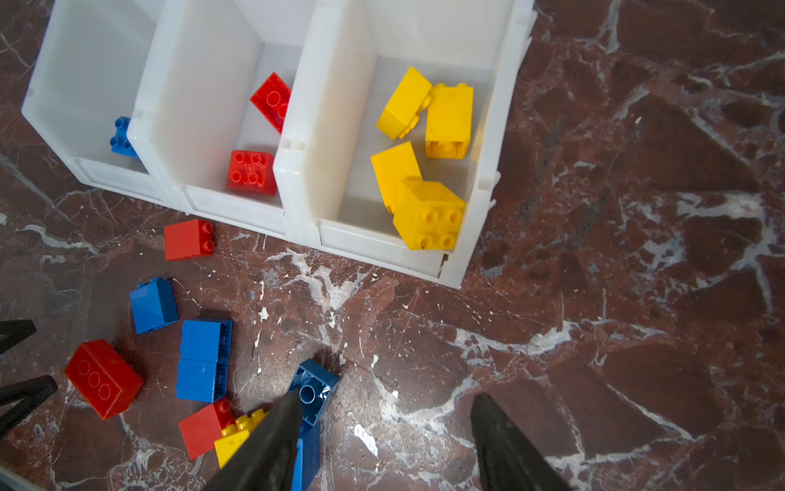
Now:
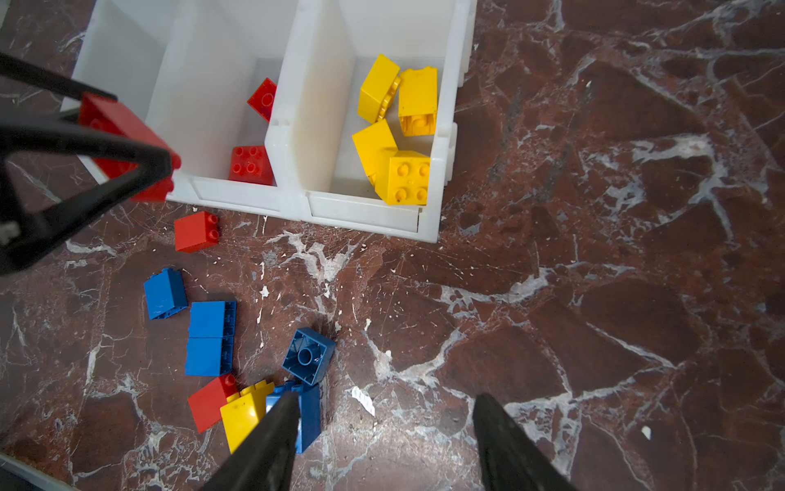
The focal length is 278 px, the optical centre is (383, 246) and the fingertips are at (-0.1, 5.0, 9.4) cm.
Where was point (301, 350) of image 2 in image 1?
[303, 387]
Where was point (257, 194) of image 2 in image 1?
[260, 213]
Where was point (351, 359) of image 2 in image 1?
[354, 395]
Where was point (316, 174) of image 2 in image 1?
[328, 198]
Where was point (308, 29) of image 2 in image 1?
[330, 32]
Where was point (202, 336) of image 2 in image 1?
[195, 357]
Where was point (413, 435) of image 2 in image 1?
[417, 480]
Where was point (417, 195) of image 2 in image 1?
[444, 242]
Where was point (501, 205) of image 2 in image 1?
[528, 248]
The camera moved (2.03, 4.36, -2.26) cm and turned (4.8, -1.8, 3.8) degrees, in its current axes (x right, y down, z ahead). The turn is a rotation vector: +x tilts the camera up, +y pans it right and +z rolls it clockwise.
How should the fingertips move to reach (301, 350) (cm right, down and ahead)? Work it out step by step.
Same point in image 1: (303, 387)
Lens distortion: small
With the camera's turn undone = (303, 387) rotated by (-4.8, 1.8, -3.8) degrees = (319, 421)
Parallax in y = 421 - 350 = 71 px
Pixels from centre = 421 - 246 = 175 px
Depth = (focal length * move down - pixels from centre * move ahead) / parallax = (278 * 4.36 - 175 * (-2.26)) / 71 = (1212.08 - (-395.5)) / 71 = 1607.58 / 71 = 22.6 cm
Right of the camera: about -6.6 cm
Down from the camera: about 7.9 cm
Offset = (right, down, depth) - fingertips = (-6.6, 7.9, 22.6) - (-0.1, 5.0, 9.4) = (-6.5, 2.9, 13.2) cm
Between the fingers? no
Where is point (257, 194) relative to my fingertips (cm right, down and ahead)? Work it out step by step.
Same point in image 1: (260, 213)
Lens distortion: small
With the camera's turn undone = (260, 213) rotated by (-4.8, 1.8, -3.8) degrees = (270, 244)
Parallax in y = 244 - 194 = 50 px
Pixels from centre = 244 - 246 = -2 px
Depth = (focal length * move down - pixels from centre * move ahead) / parallax = (278 * 4.36 - (-2) * (-2.26)) / 50 = (1212.08 - 4.52) / 50 = 1207.56 / 50 = 24.2 cm
Right of the camera: about -10.9 cm
Down from the camera: about -4.2 cm
Offset = (right, down, depth) - fingertips = (-10.9, -4.2, 24.2) - (-0.1, 5.0, 9.4) = (-10.8, -9.2, 14.8) cm
Between the fingers? no
